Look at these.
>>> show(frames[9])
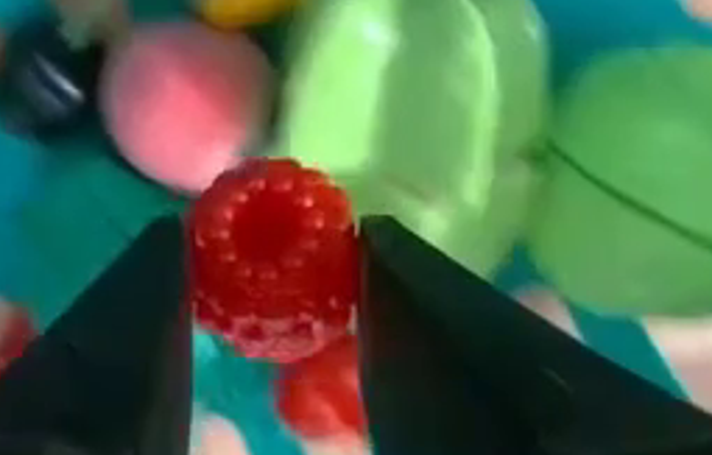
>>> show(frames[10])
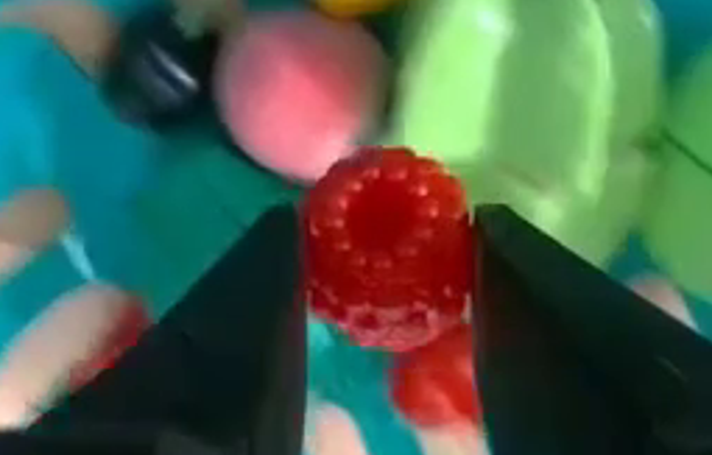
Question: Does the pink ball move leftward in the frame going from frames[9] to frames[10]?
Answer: No.

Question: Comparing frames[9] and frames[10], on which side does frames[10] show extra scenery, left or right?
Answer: Left.

